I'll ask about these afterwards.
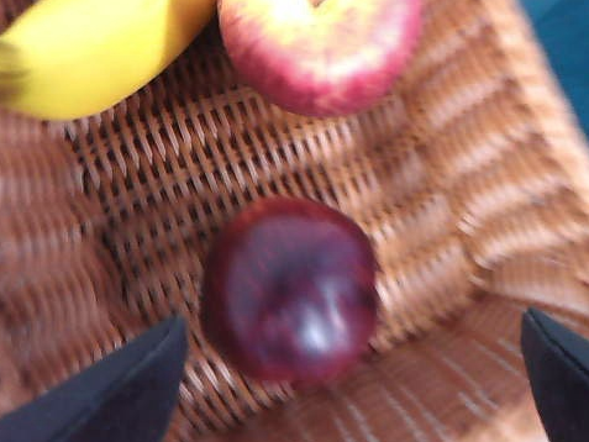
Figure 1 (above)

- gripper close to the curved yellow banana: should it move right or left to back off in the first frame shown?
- right
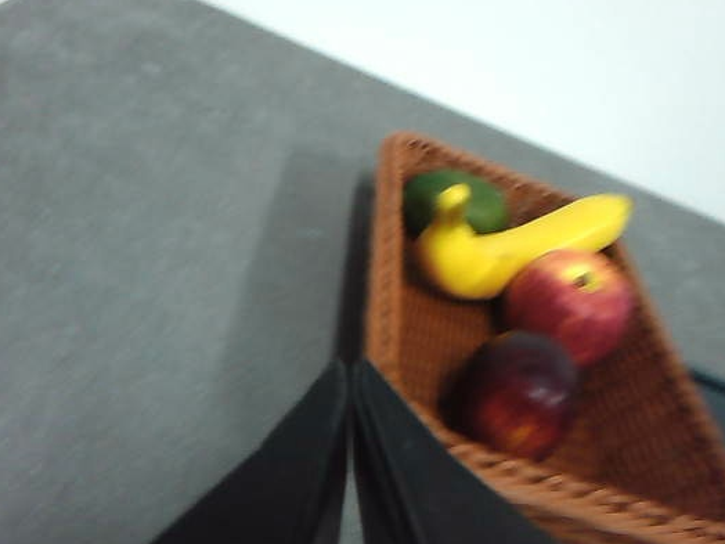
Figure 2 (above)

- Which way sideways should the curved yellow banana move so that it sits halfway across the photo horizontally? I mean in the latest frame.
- left
